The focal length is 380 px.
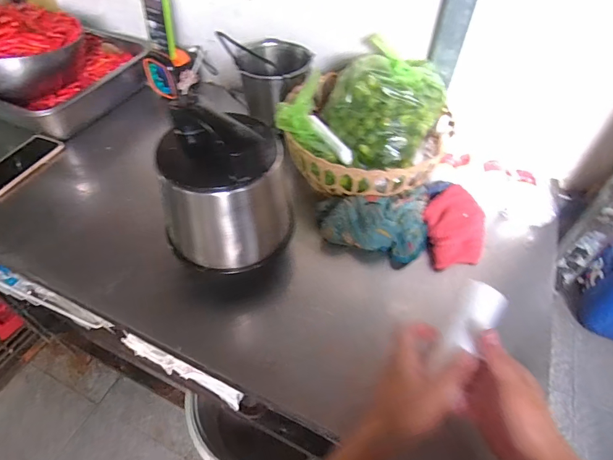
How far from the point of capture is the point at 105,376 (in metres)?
1.39

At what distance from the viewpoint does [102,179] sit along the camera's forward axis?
35.50 inches

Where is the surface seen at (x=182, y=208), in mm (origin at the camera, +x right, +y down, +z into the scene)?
(-160, -27, 484)

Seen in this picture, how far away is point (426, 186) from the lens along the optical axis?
2.210ft

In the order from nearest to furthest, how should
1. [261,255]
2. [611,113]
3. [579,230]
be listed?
1. [261,255]
2. [611,113]
3. [579,230]

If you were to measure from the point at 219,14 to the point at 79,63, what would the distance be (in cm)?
33.0

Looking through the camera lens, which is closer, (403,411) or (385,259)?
(403,411)

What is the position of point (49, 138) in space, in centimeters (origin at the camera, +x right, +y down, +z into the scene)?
(-53.9, -19.2, 78.4)

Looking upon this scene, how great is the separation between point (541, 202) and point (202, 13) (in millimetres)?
819

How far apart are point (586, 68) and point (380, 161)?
39.1 cm

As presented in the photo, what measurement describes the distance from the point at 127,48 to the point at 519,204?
3.049 ft

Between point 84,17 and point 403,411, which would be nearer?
point 403,411

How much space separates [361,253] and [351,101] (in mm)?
260

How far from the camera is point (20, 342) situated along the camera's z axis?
4.835 ft

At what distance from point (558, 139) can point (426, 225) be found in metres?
0.34

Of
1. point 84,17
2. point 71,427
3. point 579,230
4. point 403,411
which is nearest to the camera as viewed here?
point 403,411

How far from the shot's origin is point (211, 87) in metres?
0.97

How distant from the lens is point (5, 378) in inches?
54.72

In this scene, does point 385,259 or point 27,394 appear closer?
point 385,259

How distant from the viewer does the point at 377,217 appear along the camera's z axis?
59.4 cm

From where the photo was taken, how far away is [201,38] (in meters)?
0.90

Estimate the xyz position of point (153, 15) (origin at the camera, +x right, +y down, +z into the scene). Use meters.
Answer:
(-0.324, -0.454, 0.794)

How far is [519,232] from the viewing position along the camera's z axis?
0.66 m
